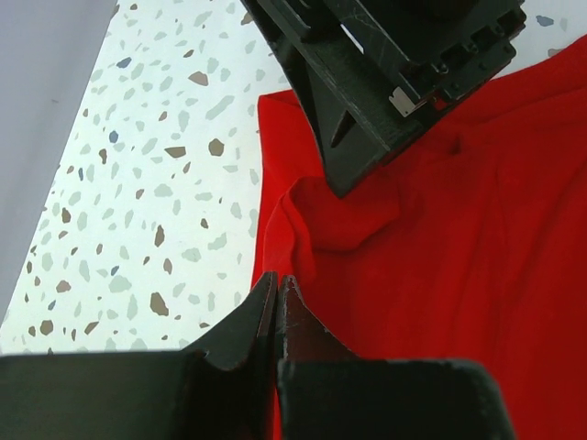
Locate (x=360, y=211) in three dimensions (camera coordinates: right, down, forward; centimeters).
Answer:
(3.8, -0.7, 22.3)

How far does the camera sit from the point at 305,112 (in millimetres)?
170

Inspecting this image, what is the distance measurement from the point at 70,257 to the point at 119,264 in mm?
70

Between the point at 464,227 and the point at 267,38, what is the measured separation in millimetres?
146

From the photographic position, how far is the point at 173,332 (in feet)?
0.92

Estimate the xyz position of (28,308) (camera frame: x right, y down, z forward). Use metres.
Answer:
(-0.272, 0.086, 0.355)

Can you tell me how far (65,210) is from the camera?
36.8 centimetres

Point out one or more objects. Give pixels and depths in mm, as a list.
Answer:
- red cloth [441, 266]: 208 mm

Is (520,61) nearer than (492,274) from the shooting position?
No

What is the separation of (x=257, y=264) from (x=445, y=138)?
154 millimetres

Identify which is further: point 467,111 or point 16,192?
point 16,192

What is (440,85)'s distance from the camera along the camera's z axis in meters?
0.12

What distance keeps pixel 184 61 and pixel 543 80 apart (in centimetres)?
30.2

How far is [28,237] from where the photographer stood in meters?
0.38

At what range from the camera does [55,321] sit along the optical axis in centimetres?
33.6

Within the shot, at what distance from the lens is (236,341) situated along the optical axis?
0.08 metres

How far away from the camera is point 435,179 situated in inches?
8.57

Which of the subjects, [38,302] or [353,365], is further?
[38,302]
